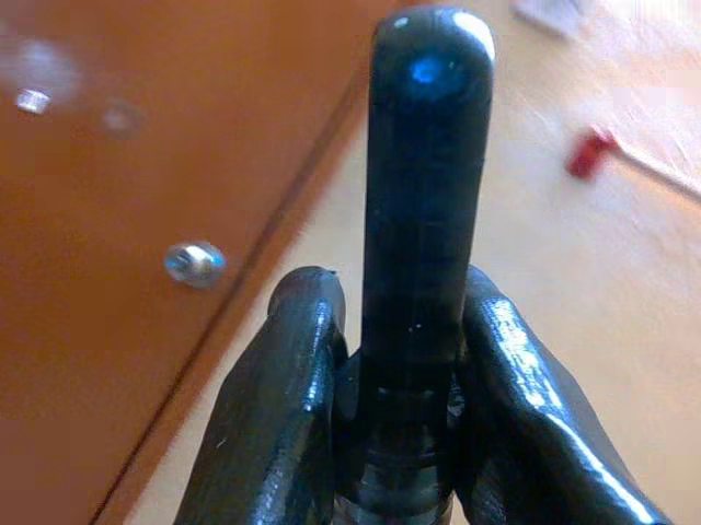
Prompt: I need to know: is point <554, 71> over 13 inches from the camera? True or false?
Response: true

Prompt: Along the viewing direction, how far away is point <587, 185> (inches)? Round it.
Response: around 21 inches

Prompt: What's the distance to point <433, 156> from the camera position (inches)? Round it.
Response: around 2 inches

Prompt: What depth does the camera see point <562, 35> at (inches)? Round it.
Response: around 23 inches

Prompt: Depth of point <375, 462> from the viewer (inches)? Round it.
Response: around 3 inches

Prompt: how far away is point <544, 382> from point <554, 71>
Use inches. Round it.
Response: around 24 inches

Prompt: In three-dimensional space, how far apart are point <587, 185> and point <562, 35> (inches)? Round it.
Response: around 8 inches

